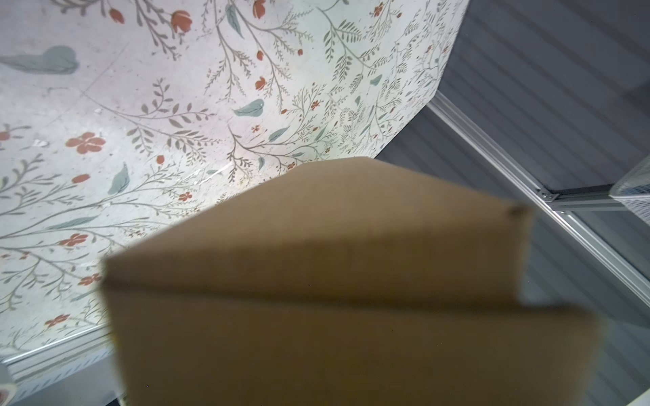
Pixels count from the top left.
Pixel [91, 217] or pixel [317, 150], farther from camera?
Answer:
pixel [317, 150]
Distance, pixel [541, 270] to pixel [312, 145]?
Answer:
approx. 0.762 meters
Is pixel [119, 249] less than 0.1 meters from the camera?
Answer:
no
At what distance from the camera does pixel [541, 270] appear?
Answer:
approx. 0.660 meters
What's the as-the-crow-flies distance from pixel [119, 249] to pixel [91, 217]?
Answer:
approx. 0.061 meters
